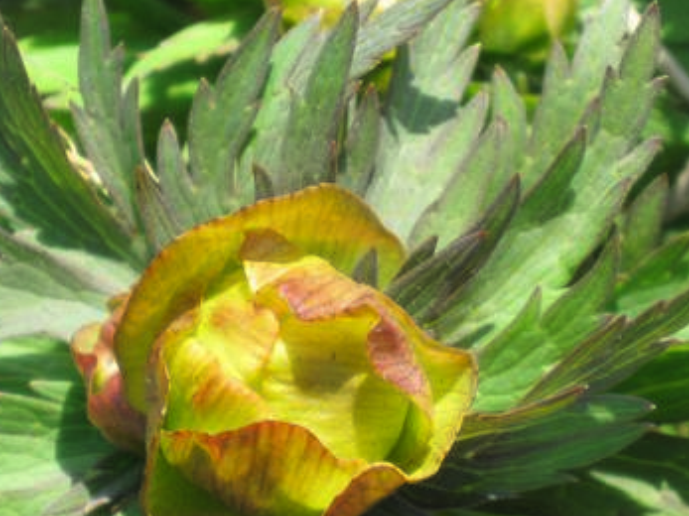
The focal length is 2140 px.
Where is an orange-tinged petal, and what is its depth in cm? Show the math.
Location: (221, 255)
Edges: (116, 334), (366, 205)
Span in the image = √((366 − 116)² + (334 − 205)²) = 281 px
True span ≈ 2.3 cm
Depth = focal length × true span / span in the image = 2140 × 2.3 / 281 = 17.5 cm
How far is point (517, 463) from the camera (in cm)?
18.3
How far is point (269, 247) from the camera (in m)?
0.17
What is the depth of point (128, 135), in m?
0.19
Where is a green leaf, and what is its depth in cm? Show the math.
Location: (564, 171)
Edges: (473, 342), (648, 16)
Span in the image = √((648 − 473)² + (342 − 16)²) = 370 px
True span ≈ 3.3 cm
Depth = focal length × true span / span in the image = 2140 × 3.3 / 370 = 19.1 cm
